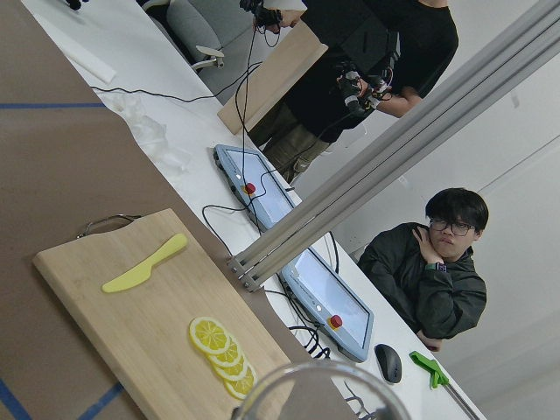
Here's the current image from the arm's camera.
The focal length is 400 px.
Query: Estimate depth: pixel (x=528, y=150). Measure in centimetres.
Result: Its depth is about 218.1 centimetres.
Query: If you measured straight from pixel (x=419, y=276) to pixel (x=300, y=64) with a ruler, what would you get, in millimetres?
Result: The distance is about 845 millimetres.
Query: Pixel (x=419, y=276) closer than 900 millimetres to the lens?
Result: no
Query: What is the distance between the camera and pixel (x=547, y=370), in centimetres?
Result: That's 213.9 centimetres.
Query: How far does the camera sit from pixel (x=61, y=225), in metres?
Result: Estimated at 0.509 metres.
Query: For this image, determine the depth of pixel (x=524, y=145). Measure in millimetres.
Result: It's roughly 2182 millimetres from the lens.
